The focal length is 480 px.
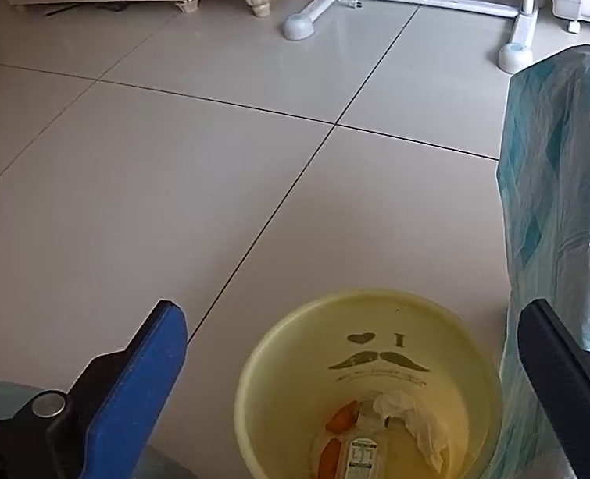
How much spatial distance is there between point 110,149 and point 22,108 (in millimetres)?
522

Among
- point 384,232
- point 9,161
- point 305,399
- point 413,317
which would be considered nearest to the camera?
point 413,317

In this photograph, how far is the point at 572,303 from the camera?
21.4cm

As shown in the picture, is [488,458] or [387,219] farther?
[387,219]

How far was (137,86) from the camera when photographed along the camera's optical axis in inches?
47.85

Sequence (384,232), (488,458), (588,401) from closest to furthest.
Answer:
(588,401) < (488,458) < (384,232)

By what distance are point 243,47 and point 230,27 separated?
0.153 m

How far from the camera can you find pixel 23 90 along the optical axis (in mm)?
1371

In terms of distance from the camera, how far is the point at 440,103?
3.122 ft

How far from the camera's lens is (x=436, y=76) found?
101.3 centimetres

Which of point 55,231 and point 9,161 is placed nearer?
point 55,231

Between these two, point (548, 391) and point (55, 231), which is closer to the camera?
point (548, 391)

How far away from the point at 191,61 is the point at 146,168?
0.420 meters

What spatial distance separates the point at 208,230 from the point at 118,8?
125.7cm

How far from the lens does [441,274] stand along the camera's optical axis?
711mm

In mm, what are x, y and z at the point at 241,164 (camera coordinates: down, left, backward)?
(-146, 106, -943)

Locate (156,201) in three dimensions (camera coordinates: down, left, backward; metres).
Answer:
(-0.069, 0.273, -0.924)

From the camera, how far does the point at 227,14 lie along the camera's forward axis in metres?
1.380

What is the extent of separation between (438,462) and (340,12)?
3.889 feet

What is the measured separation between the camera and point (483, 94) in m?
0.951

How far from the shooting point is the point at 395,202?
0.813 metres

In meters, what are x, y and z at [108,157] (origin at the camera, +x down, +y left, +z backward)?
(-0.178, 0.434, -1.044)

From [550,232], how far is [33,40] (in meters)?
1.967
